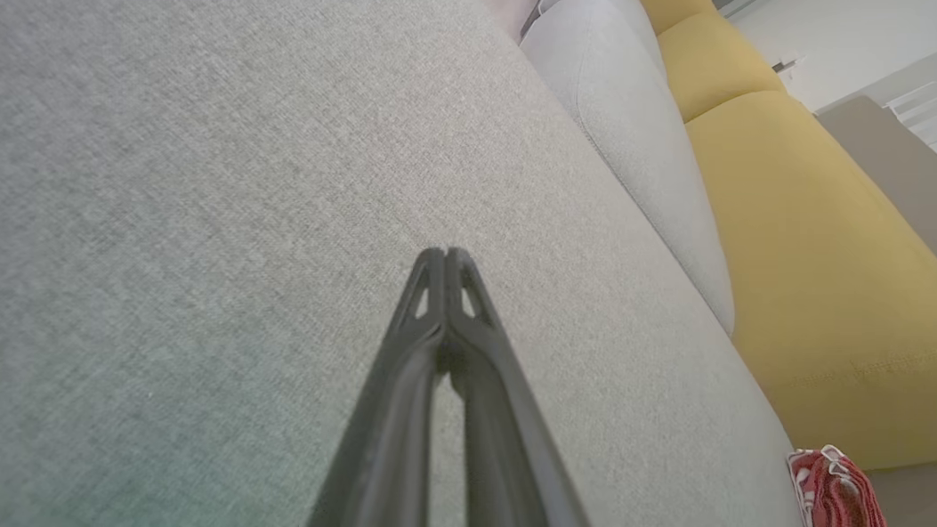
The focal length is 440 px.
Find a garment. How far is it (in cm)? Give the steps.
Location: (833, 492)
Edges: (800, 500), (869, 481)
Span in the image = sqrt((869 - 800)**2 + (500 - 481)**2) = 72 px
Actual span ~ 6.7 cm
Depth = focal length * actual span / span in the image = 440 * 6.7 / 72 = 40.9 cm
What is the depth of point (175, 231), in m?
0.12
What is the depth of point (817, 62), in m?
1.84
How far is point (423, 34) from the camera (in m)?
0.26
